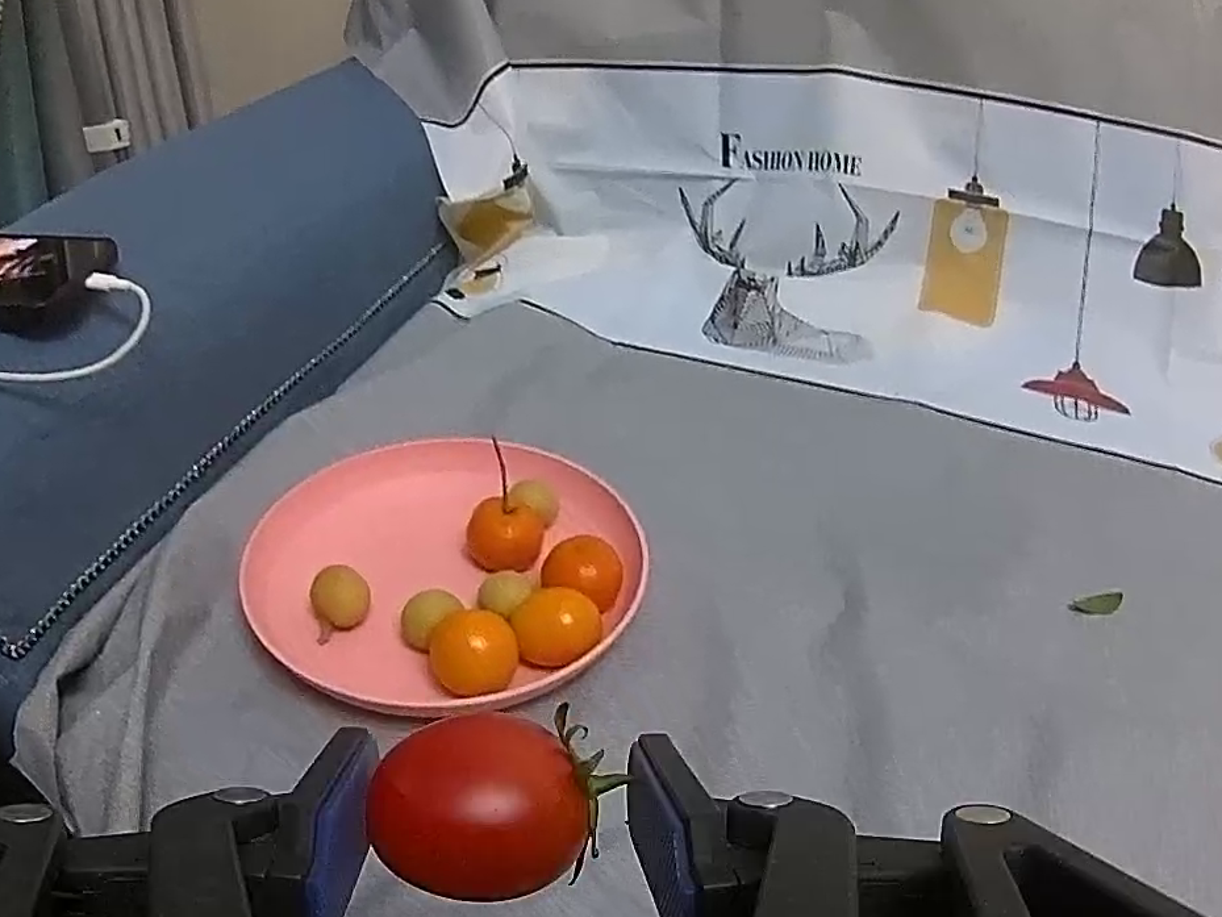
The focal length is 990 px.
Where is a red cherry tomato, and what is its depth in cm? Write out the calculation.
Pixel: (474, 803)
Opposite edges: (478, 715), (478, 900)
Size in pixels = 900 - 715 = 185 px
True size ~ 2.6 cm
Distance = focal length * true size / size in pixels = 990 * 2.6 / 185 = 13.9 cm
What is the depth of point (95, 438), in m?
0.45
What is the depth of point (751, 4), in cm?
67.6
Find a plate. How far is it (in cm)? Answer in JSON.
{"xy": [386, 512], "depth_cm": 52.9}
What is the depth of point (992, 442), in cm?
56.3
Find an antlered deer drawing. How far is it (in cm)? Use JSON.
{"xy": [745, 316], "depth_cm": 69.4}
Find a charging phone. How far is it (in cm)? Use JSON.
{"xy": [21, 286], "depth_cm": 42.8}
